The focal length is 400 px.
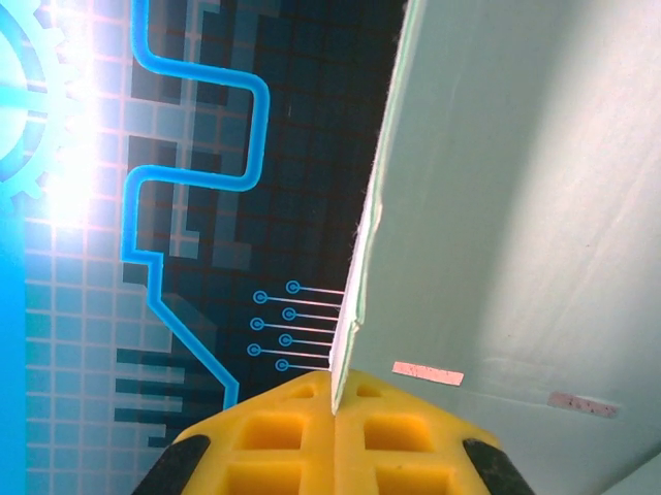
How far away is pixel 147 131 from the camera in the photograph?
1.475 feet

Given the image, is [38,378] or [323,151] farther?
[38,378]

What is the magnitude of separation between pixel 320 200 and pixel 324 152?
2.26 inches

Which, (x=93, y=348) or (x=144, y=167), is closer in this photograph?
(x=144, y=167)

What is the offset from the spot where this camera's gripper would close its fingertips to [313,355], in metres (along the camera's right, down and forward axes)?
(-0.024, 0.110, 0.441)

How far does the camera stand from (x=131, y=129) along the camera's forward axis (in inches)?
17.62

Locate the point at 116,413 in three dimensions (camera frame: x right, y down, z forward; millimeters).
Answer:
(-284, 220, 527)

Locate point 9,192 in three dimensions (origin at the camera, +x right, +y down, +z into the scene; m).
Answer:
(-0.363, -0.062, 0.450)

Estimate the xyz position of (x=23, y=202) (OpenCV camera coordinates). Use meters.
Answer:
(-0.351, -0.051, 0.454)

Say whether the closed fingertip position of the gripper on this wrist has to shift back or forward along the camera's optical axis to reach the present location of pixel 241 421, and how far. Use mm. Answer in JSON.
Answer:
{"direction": "back", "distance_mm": 24}

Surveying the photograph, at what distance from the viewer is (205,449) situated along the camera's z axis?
60 mm

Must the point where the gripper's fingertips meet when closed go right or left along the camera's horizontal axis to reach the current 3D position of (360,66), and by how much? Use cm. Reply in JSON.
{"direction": "right", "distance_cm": 3.3}

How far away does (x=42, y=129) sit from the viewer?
438 millimetres

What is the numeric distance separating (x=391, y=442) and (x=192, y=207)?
17.57 inches

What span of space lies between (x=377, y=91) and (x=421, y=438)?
17.61 inches

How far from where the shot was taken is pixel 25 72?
1.391ft

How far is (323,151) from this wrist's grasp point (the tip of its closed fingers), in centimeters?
40.7

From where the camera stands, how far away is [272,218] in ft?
1.594

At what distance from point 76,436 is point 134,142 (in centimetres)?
39.7

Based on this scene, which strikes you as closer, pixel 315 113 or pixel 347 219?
pixel 315 113

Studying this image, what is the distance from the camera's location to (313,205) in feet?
1.597

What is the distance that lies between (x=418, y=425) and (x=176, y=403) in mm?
543

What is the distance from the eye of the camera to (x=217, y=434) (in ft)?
0.211

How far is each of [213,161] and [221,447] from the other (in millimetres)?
440

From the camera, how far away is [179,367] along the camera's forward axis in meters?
0.521
